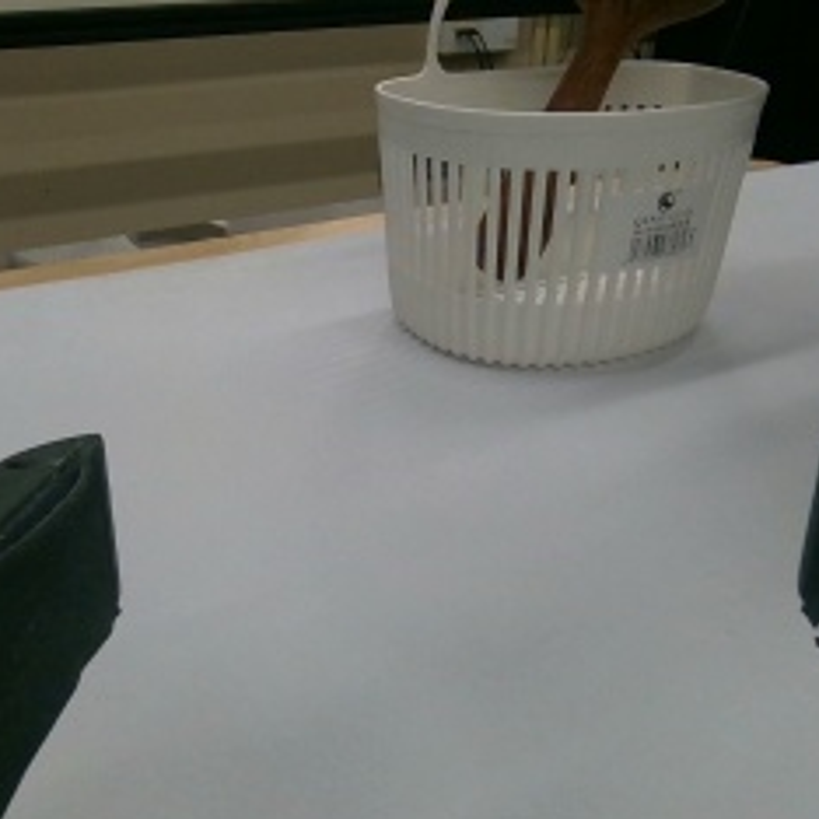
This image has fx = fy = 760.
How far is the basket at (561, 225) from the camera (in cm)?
29.8
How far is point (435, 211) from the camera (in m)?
0.295
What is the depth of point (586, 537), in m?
0.226
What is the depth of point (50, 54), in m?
1.225
